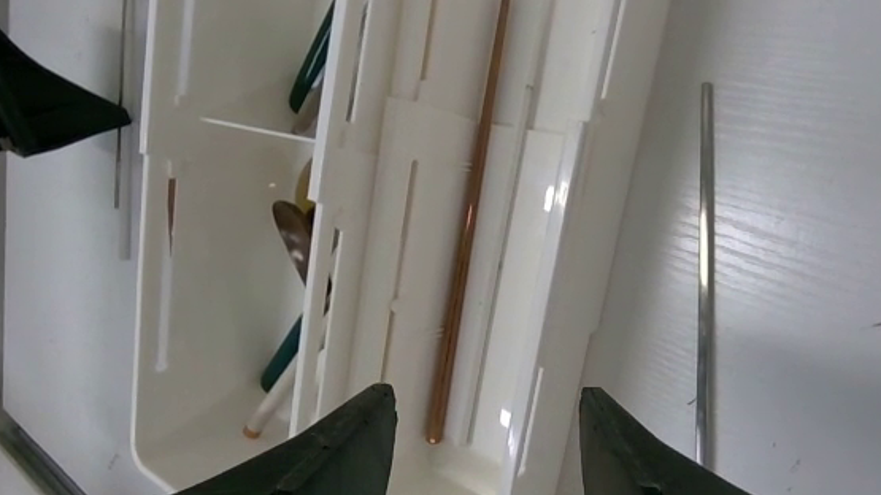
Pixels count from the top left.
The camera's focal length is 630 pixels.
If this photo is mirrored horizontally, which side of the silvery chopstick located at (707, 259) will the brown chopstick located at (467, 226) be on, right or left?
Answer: right
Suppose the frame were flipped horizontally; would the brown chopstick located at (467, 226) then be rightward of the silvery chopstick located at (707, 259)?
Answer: yes
